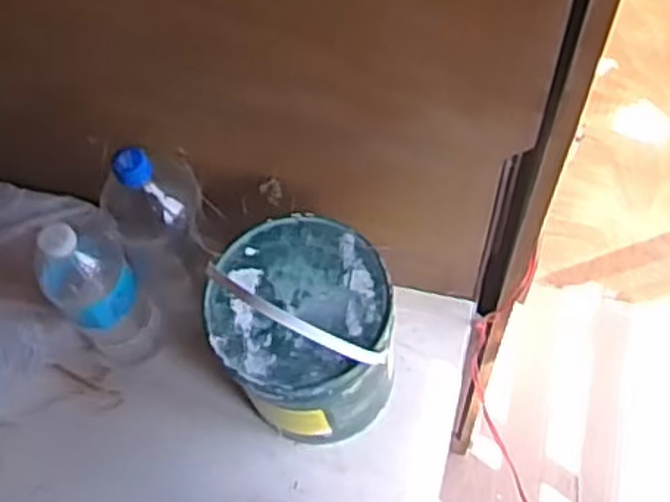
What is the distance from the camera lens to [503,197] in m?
0.747

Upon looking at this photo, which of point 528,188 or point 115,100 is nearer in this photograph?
point 528,188

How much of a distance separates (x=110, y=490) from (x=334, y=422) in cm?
25.8

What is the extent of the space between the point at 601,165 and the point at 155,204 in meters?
0.803

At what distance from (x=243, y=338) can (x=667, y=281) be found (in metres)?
1.164

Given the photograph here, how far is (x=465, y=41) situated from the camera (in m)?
0.589

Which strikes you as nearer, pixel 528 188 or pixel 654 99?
pixel 528 188

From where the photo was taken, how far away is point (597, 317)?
5.629 feet

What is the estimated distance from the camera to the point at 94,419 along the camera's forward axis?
3.022ft

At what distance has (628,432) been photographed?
64.19 inches

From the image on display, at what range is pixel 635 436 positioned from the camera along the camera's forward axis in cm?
162.1

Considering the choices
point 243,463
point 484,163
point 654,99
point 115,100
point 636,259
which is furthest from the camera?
point 636,259

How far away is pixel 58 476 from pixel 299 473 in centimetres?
25.3

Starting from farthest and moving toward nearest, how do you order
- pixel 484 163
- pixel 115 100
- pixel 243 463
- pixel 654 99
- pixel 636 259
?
pixel 636 259, pixel 654 99, pixel 243 463, pixel 115 100, pixel 484 163

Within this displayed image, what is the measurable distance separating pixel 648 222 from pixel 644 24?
490 mm

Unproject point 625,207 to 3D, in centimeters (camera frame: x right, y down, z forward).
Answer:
(49.5, -7.4, 138.9)

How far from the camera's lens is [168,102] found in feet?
2.605

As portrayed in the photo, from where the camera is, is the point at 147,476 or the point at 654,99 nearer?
the point at 147,476

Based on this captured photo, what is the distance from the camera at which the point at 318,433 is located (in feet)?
2.820

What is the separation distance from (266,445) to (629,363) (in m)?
1.033

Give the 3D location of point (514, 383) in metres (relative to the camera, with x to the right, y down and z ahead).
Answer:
(0.373, 0.276, 1.704)

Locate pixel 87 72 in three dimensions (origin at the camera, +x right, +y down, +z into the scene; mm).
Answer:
(-227, -165, 787)

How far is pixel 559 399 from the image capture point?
1.684m
